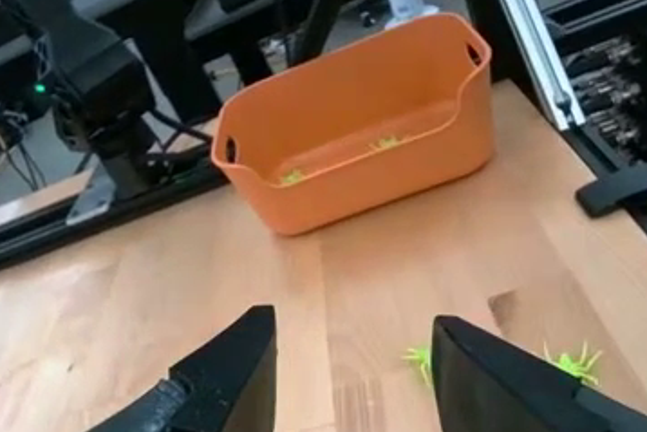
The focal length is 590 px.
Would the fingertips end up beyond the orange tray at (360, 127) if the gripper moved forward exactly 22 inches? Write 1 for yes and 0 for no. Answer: 1
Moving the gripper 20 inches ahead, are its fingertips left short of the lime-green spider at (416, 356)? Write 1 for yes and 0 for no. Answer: 0
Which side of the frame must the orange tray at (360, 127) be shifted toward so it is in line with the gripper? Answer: Left.
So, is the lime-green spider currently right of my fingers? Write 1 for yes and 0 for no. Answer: 1
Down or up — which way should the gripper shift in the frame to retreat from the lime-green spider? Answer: Up.
